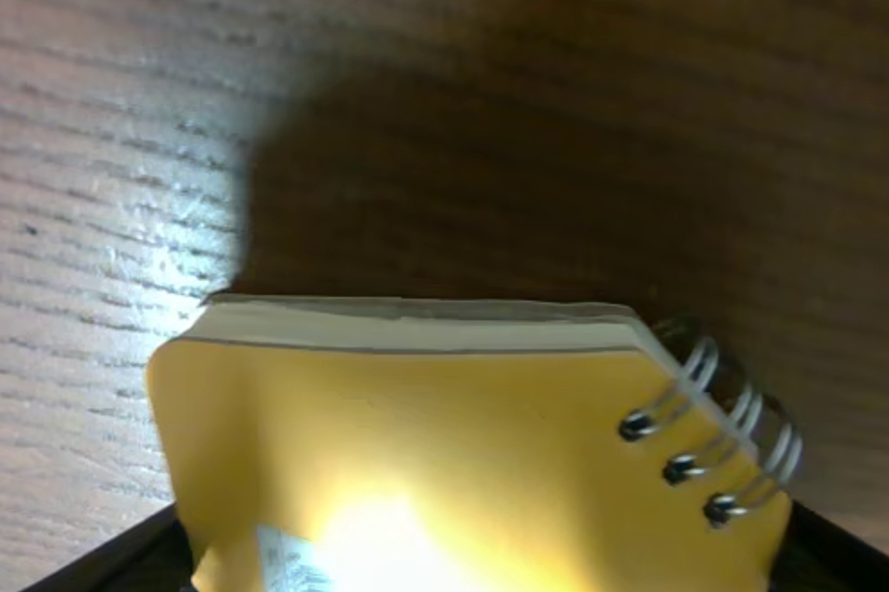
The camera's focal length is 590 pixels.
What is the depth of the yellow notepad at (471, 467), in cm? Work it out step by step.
Actual size ~ 7.2 cm
Endpoints: (170, 467), (758, 467)
Apparent size = 758 - 170 = 588 px
Distance from the camera = focal length * actual size / apparent size = 590 * 7.2 / 588 = 7.2 cm
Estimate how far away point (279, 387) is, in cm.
6.8
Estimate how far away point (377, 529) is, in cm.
7.3
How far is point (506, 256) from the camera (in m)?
0.075
